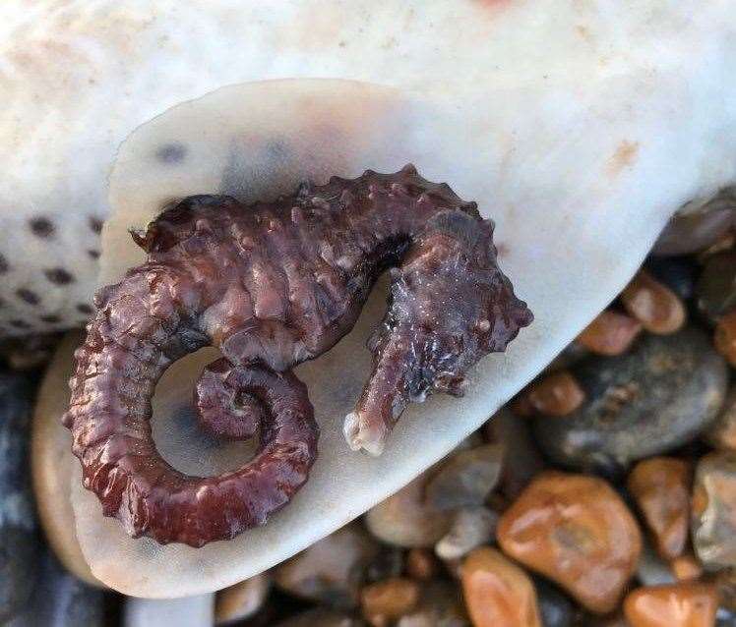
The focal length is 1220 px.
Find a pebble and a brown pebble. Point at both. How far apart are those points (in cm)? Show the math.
Pebble: pixel (639, 403), depth ≈ 15.8 cm
Brown pebble: pixel (574, 537), depth ≈ 15.3 cm
Difference across the image ≈ 1.9 cm
Depth difference = 15.8 − 15.3 = 0.5 cm
Total distance = √(difference across the image² + depth difference²) = √(1.9² + 0.5²) = 2.0 cm
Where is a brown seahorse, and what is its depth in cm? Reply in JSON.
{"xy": [273, 330], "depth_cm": 12.7}
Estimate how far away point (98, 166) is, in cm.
13.8
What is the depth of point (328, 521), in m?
0.135
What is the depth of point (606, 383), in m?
0.159
